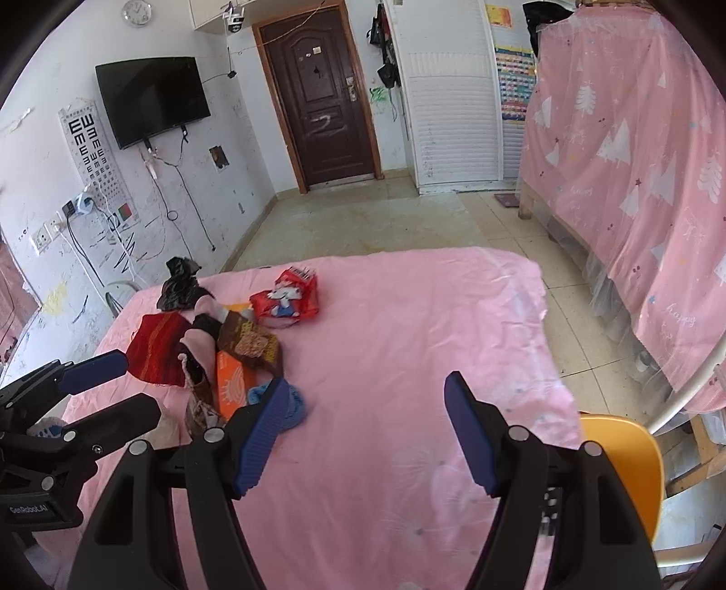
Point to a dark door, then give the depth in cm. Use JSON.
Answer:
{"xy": [322, 100], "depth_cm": 212.8}

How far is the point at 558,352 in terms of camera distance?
37.26 inches

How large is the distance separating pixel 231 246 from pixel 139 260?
922mm

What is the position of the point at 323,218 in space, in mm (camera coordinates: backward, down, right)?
(-2182, -739, -332)

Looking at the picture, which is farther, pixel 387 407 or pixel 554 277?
pixel 554 277

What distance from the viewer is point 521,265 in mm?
260

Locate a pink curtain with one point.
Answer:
(635, 136)

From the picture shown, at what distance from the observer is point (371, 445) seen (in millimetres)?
154

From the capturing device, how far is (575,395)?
0.799 m

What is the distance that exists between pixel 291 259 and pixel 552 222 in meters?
1.719

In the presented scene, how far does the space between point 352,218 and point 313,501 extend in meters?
2.108

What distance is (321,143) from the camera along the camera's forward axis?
2.432 m

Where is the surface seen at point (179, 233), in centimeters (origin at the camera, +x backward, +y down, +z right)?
(-132.4, -44.6, -108.4)

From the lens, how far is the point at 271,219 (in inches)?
94.93

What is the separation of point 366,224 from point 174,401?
1914 millimetres

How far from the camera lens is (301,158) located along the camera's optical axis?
252.4 centimetres

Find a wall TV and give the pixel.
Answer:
[152, 98]

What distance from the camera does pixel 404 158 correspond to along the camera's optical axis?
2.512 meters

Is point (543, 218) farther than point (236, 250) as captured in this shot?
No

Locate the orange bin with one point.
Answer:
(631, 459)

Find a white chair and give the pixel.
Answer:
(681, 400)

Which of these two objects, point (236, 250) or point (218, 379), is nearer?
point (218, 379)
